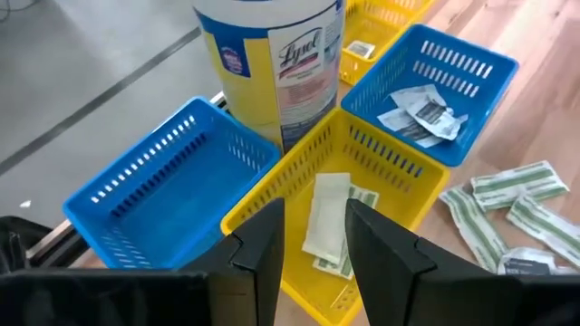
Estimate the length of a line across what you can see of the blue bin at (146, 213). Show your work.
True span ≈ 15.2 cm
Opposite edges: (98, 255), (252, 131)
Span in pixels = √((252 − 98)² + (255 − 131)²) = 198 px
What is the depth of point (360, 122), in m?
0.262
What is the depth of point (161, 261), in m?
0.263
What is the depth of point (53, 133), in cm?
153.7
